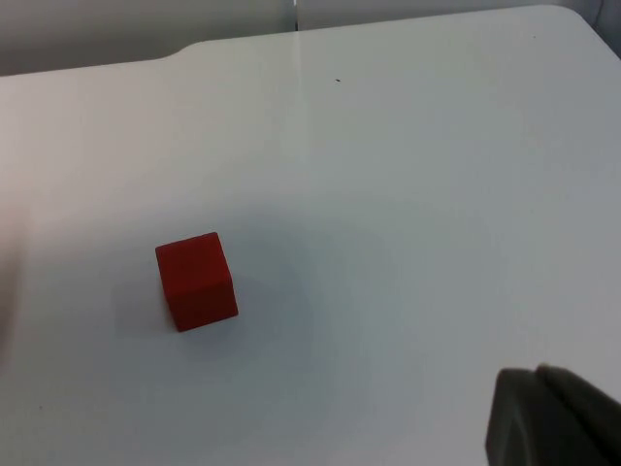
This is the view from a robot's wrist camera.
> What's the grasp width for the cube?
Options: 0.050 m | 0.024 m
0.050 m
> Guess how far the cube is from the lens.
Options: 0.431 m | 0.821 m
0.431 m
